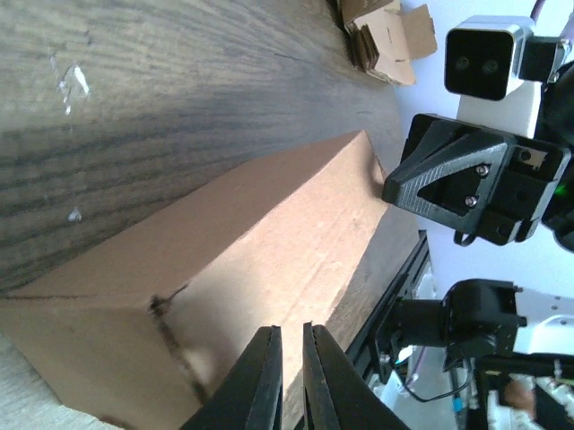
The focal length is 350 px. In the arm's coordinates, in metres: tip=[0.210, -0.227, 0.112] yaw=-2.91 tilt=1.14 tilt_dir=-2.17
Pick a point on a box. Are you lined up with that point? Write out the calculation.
Box: at (134, 331)
Spot straight below the gripper: (84, 329)
Offset right in the picture ~ -0.031 m (measured parallel to the ground, though from here the point appears right of the landing spot)
Offset up in the picture ~ 0.005 m
Picture right, in the arm's axes = (cos(yaw), sin(yaw)) = (cos(-2.91), sin(-2.91)) = (-0.973, -0.230)
Picture up, in the arm's axes = (-sin(yaw), cos(yaw)) = (0.230, -0.973)
Move = offset right * picture right + offset up * picture up = -0.031 * (-0.973, -0.230) + 0.005 * (0.230, -0.973) = (0.031, 0.002) m
New position = tip + move = (0.210, -0.227) + (0.031, 0.002) = (0.241, -0.225) m
Distance to move = sqrt(0.031**2 + 0.002**2) = 0.031 m
Lined up (within 0.02 m)? 0.031 >= 0.02, so no
